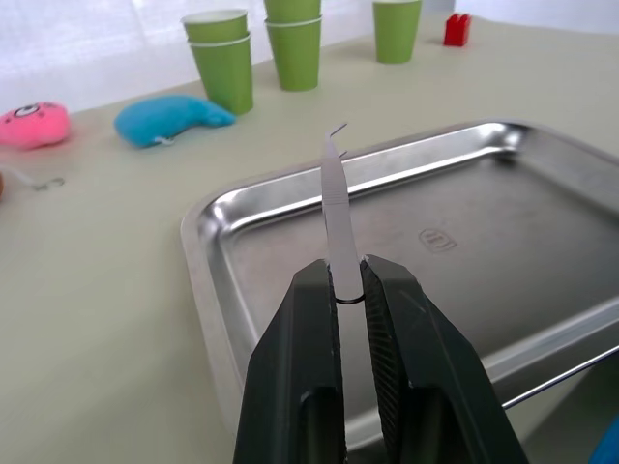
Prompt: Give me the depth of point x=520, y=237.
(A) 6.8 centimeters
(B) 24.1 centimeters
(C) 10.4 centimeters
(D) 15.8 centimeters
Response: B

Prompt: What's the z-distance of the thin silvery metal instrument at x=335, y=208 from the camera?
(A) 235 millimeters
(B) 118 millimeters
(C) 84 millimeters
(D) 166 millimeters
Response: B

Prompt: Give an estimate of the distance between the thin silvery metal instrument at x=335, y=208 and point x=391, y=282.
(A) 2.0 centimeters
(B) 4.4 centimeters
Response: B

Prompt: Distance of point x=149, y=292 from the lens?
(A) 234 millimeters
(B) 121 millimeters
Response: A

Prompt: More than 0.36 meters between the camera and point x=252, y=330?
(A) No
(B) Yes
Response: A

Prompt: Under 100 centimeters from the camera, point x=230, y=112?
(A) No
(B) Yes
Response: B

